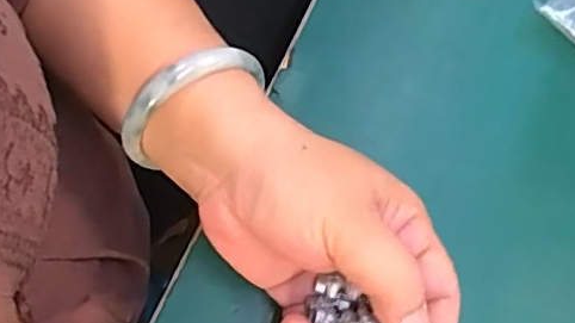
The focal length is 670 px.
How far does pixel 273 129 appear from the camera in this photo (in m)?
0.262

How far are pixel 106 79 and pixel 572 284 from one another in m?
0.234

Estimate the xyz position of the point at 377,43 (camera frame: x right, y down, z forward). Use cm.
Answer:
(4.6, -6.0, 35.8)

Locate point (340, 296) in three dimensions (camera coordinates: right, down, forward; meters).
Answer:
(0.022, 0.055, 0.277)

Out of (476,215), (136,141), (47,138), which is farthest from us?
(476,215)

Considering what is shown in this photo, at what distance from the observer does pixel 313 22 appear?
0.357 m

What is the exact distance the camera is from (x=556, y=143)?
0.351 meters

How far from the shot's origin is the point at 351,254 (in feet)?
0.797

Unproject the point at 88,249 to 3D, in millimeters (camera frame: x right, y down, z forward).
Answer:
(-94, 42, 311)

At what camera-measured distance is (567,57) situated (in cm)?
36.7

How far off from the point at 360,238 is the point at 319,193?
0.022 metres

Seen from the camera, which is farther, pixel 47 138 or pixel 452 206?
pixel 452 206

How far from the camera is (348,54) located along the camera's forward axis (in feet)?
1.163

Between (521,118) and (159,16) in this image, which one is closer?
(159,16)

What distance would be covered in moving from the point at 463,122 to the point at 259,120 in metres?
0.131

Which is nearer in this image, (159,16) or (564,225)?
(159,16)

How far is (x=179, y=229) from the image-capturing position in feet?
1.678

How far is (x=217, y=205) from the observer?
0.865ft

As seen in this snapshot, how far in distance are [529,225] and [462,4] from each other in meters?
0.121

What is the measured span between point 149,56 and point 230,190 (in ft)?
0.222

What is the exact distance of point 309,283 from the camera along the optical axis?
0.283 metres

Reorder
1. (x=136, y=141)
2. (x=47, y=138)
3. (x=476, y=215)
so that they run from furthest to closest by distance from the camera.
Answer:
(x=476, y=215) → (x=136, y=141) → (x=47, y=138)

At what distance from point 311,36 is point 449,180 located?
100 mm
